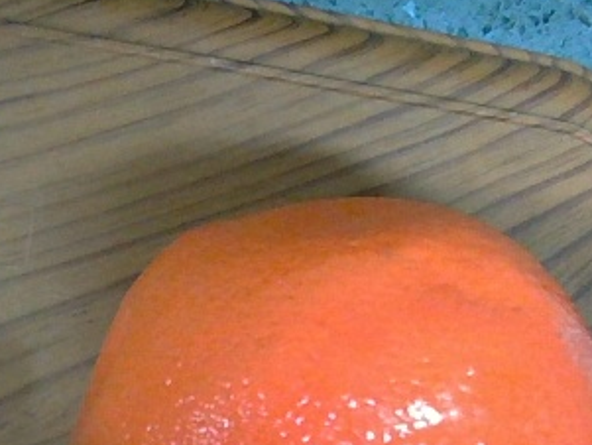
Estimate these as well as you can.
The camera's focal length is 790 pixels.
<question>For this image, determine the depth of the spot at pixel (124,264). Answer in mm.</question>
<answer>130 mm.</answer>
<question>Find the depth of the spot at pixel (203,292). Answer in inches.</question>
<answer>3.6 in.</answer>
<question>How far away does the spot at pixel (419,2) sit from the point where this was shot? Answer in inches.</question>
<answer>6.1 in.</answer>
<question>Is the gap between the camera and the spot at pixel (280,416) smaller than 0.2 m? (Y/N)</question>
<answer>Y.</answer>
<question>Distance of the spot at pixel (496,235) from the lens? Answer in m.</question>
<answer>0.101 m.</answer>
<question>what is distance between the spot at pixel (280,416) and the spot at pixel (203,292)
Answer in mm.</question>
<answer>19 mm.</answer>
